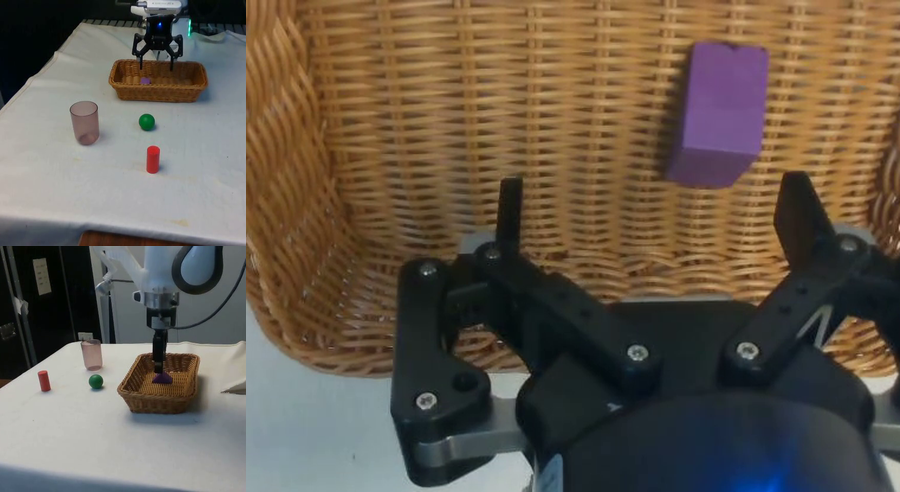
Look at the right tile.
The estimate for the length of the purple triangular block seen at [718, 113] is 6 cm.
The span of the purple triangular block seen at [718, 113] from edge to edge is 3 cm.
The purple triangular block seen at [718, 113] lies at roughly 28 cm from the camera.
